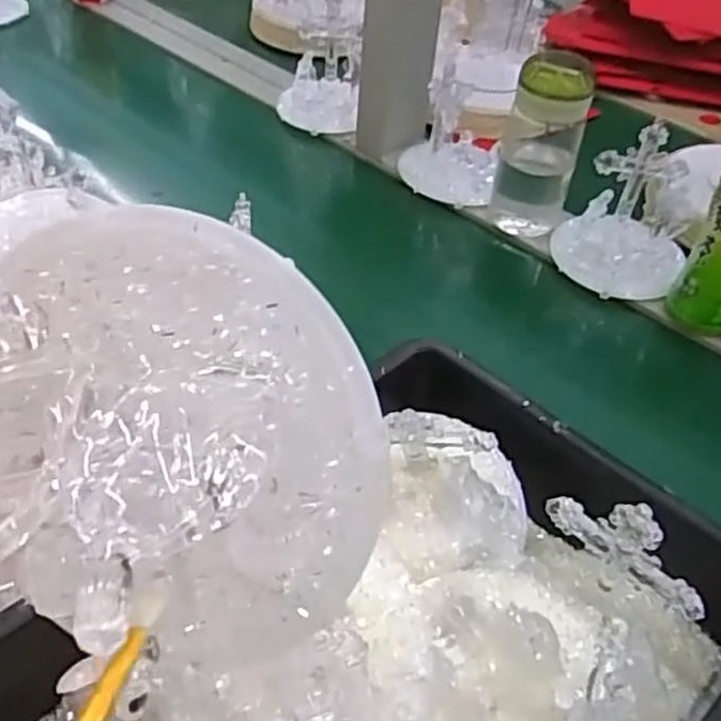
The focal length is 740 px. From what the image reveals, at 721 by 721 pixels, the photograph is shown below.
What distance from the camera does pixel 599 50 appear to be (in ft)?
3.51

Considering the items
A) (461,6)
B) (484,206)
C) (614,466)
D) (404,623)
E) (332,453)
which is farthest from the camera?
(461,6)

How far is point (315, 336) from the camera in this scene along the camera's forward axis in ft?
0.60

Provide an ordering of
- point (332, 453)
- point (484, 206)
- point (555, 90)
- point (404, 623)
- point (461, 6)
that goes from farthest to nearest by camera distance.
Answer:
point (461, 6) → point (484, 206) → point (555, 90) → point (404, 623) → point (332, 453)

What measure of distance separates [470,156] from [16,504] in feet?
2.26

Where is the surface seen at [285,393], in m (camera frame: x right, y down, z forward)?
(-0.019, 0.008, 0.187)

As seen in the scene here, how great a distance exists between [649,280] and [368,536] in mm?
604

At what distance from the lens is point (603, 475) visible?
45.0 centimetres

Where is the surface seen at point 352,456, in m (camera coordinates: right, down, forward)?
(-0.002, 0.024, 0.188)

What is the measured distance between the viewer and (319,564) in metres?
0.20

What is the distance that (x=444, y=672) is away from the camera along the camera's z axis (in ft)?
1.20

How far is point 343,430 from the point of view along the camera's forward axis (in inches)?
7.35

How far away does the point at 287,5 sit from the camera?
1073 millimetres

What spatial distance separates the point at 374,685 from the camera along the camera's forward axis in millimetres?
318

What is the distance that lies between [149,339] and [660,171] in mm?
639

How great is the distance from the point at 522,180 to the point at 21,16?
2.740 feet

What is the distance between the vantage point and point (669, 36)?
3.441 feet

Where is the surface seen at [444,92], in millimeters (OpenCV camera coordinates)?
(91, -290, 813)

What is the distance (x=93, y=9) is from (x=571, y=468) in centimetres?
105.1

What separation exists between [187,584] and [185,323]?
7.2 centimetres

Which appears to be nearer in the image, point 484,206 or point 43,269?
point 43,269

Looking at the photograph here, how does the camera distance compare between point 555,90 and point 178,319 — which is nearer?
point 178,319

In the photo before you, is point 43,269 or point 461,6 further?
point 461,6
